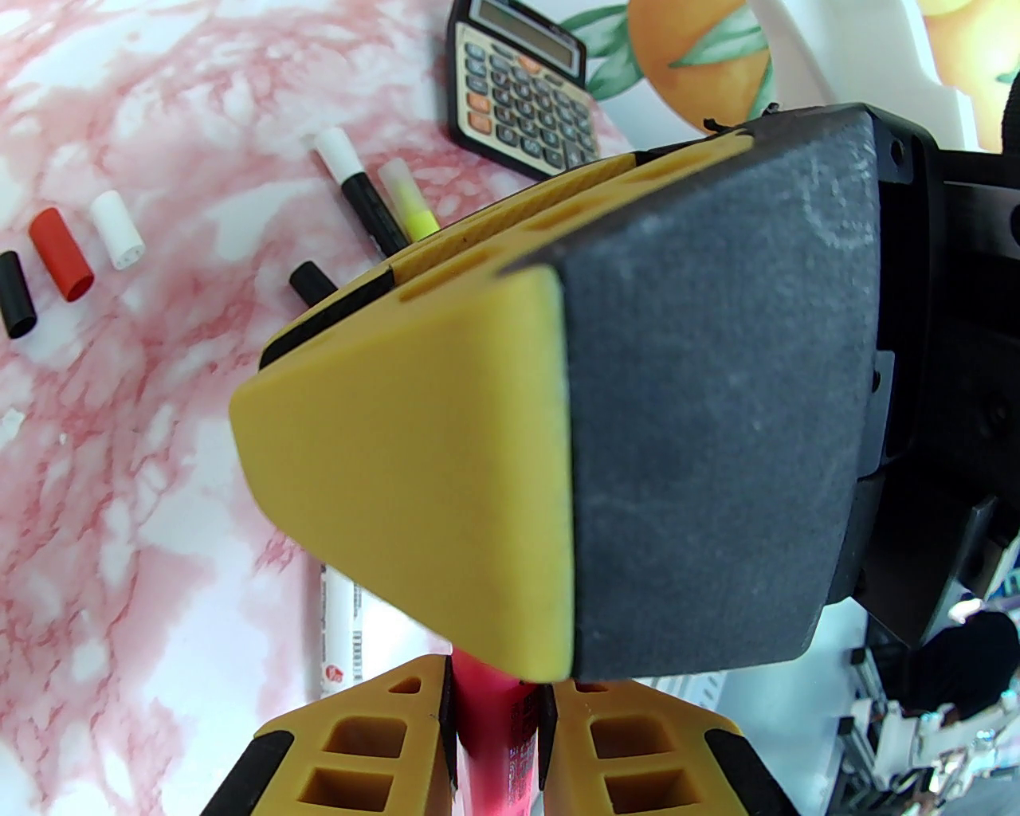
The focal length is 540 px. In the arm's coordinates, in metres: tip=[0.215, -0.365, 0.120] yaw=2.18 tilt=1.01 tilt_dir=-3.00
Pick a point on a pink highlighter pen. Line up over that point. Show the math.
Pink highlighter pen: pixel (497, 707)
Where the gripper would land: (466, 658)
Gap right in the picture ≈ -0.004 m
Gap up in the picture ≈ -0.008 m
Picture right, in the arm's axes = (cos(yaw), sin(yaw)) = (cos(2.18), sin(2.18)) = (-0.572, 0.820)
Picture up, in the arm's axes = (-sin(yaw), cos(yaw)) = (-0.820, -0.572)
Move = gap right × picture right + gap up × picture up = -0.004 × (-0.572, 0.820) + (-0.008) × (-0.820, -0.572) = (0.009, 0.001) m
Target = tip + move = (0.215, -0.365) + (0.009, 0.001) = (0.224, -0.364) m
Distance to move = √(0.009² + 0.001²) = 0.009 m
Lined up already (within 0.02 m)? 0.009 < 0.02, so yes
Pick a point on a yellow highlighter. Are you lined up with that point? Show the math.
Yellow highlighter: pixel (416, 217)
Where the gripper would land: (466, 658)
Gap right in the picture ≈ 0.037 m (measured in the arm's xy plane; from this camera angle, the point appears left of the landing spot)
Gap up in the picture ≈ 0.193 m
Picture right, in the arm's axes = (cos(yaw), sin(yaw)) = (cos(2.18), sin(2.18)) = (-0.572, 0.820)
Picture up, in the arm's axes = (-sin(yaw), cos(yaw)) = (-0.820, -0.572)
Move = gap right × picture right + gap up × picture up = 0.037 × (-0.572, 0.820) + 0.193 × (-0.820, -0.572) = (-0.179, -0.080) m
Target = tip + move = (0.215, -0.365) + (-0.179, -0.080) = (0.036, -0.445) m
Distance to move = √((-0.179)² + (-0.080)²) = 0.196 m
Lined up (within 0.02 m)? 0.196 ≥ 0.02, so no
